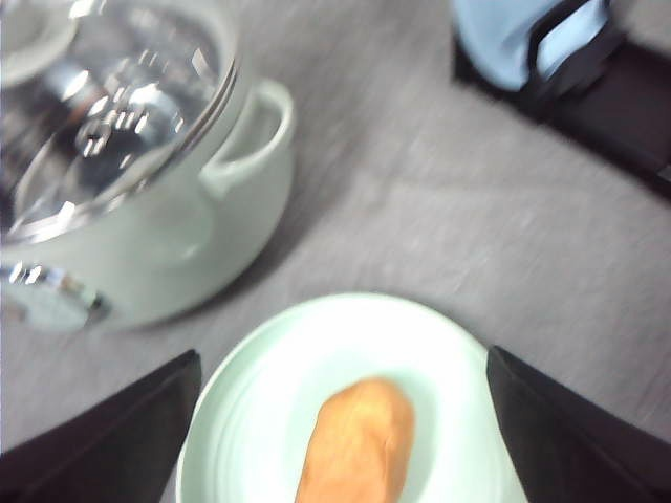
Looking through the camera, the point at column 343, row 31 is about 0.492 metres away.
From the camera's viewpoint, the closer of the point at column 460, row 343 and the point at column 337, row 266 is the point at column 460, row 343.
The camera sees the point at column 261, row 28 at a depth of 0.516 metres.
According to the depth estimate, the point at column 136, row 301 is 0.296 metres from the camera.
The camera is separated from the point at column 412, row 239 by 0.356 metres.
